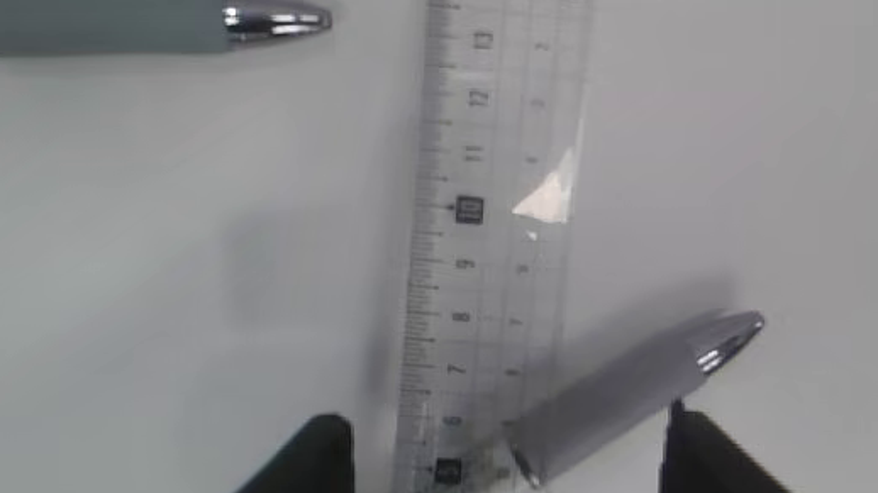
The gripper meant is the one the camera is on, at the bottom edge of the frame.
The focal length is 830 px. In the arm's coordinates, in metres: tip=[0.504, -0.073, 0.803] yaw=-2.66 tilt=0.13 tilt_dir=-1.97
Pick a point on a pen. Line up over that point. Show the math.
Pen: at (5, 17)
Where the gripper would land: (484, 351)
Offset right in the picture: about -0.076 m
Offset up in the picture: about 0.062 m
Picture right, in the arm's axes = (cos(yaw), sin(yaw)) = (cos(-2.66), sin(-2.66)) = (-0.886, -0.463)
Picture up, in the arm's axes = (-sin(yaw), cos(yaw)) = (0.463, -0.886)
Move = offset right * picture right + offset up * picture up = -0.076 * (-0.886, -0.463) + 0.062 * (0.463, -0.886) = (0.096, -0.020) m
New position = tip + move = (0.504, -0.073) + (0.096, -0.020) = (0.600, -0.093) m
Length of the move = sqrt(0.096^2 + (-0.020)^2) = 0.098 m
Lined up before the move (within 0.02 m)? 0.098 >= 0.02, so no
